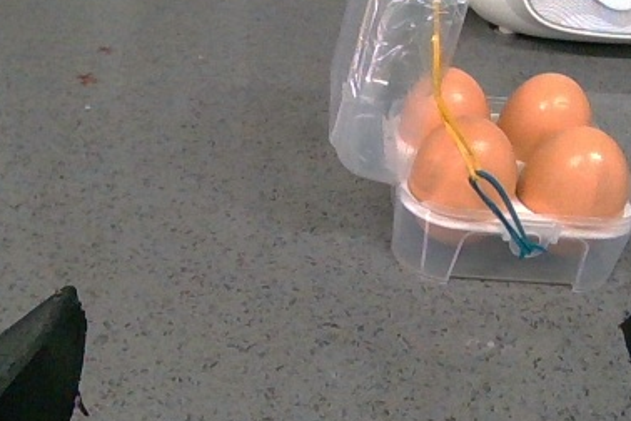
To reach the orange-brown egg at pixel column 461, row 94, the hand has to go right.
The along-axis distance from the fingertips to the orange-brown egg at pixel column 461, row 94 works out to 184mm.
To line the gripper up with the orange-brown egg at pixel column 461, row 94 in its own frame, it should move 61mm to the right and 43mm down.
